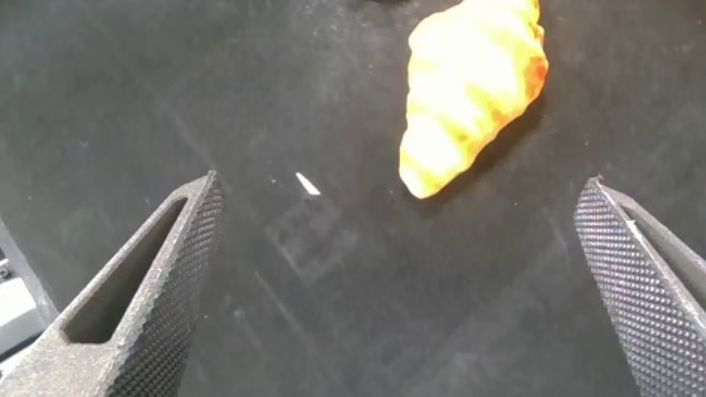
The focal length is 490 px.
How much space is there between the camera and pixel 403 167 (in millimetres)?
295

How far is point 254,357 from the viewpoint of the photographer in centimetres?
30.2

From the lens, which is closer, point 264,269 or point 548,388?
point 548,388

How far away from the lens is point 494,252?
0.933ft

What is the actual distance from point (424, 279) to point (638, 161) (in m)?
0.143

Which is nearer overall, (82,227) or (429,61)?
(429,61)

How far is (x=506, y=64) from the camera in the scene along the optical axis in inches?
10.77

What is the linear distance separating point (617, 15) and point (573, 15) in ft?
0.085

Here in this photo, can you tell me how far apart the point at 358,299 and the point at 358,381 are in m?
0.048

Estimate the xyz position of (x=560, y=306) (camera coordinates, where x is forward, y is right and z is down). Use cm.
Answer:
(26.7, 11.7, 6.1)

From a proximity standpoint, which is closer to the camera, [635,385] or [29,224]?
[635,385]

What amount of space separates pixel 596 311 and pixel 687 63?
16.1cm

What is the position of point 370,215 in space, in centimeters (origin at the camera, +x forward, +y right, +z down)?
(31.0, 1.2, 1.1)

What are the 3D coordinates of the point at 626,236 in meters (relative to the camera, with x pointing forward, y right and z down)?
(0.109, 0.063, 0.009)

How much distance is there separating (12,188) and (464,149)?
1.150 ft

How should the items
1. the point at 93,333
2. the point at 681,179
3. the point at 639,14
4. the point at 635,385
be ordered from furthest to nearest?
1. the point at 639,14
2. the point at 681,179
3. the point at 635,385
4. the point at 93,333

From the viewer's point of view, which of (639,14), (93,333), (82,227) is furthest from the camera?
(82,227)

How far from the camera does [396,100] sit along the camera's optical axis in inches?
12.93

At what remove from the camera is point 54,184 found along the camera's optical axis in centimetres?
37.8

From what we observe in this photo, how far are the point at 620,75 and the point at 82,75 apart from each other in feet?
1.311

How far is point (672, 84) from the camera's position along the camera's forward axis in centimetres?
28.7

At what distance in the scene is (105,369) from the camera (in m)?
0.079

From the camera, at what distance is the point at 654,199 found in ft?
0.889
